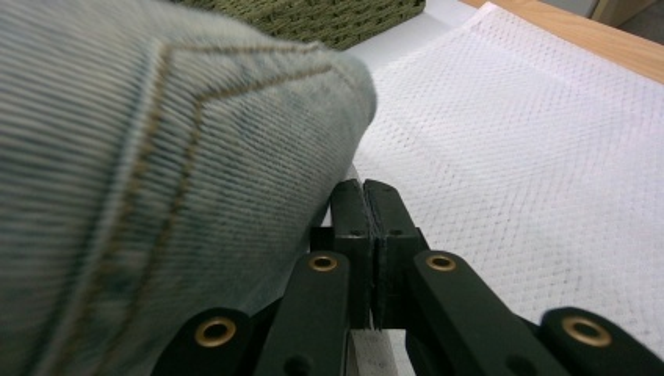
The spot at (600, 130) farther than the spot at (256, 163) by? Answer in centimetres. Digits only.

16.7

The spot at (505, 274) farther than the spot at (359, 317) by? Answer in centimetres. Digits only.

12.4

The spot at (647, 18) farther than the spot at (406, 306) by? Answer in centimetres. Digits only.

125.1

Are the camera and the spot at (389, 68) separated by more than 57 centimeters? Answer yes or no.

No.

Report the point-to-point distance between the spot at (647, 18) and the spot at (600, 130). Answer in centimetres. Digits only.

161.0

